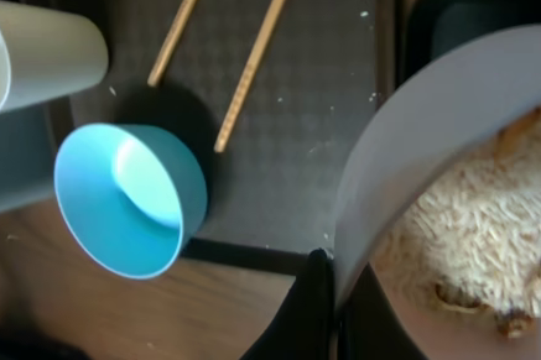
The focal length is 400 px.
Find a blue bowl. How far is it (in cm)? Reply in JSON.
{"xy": [130, 182], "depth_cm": 33.8}
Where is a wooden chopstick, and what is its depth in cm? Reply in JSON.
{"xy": [171, 46], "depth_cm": 29.1}
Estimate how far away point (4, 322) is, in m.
0.469
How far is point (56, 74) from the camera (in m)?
0.275
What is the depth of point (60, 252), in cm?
40.2
